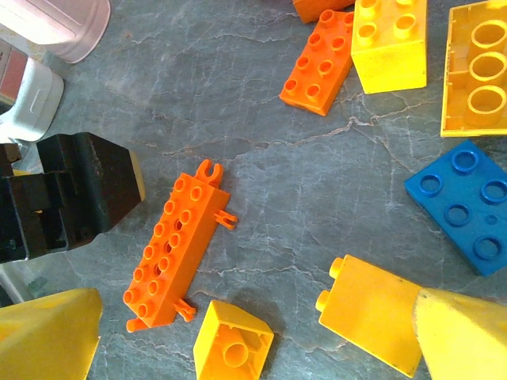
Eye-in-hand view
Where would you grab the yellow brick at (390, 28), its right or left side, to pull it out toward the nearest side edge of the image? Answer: Right
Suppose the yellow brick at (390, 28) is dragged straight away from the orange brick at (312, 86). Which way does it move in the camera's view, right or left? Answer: Right
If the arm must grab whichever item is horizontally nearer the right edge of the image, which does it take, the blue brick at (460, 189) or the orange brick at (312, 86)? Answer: The blue brick
